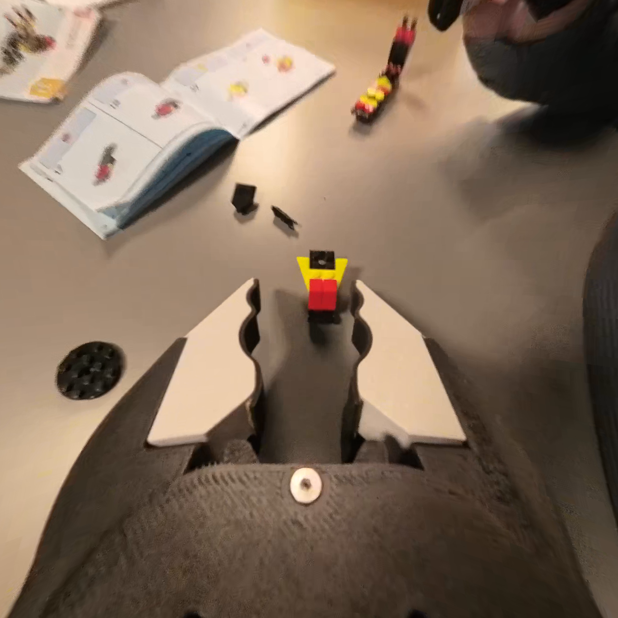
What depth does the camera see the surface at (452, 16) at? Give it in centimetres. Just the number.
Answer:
17
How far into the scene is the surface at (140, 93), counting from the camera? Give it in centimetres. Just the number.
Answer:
20
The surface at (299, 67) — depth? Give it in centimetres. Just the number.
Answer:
26
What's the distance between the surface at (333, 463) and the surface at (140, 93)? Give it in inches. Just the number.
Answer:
12
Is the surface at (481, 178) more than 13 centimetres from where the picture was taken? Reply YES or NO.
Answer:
YES
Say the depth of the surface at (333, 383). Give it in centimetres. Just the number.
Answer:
15
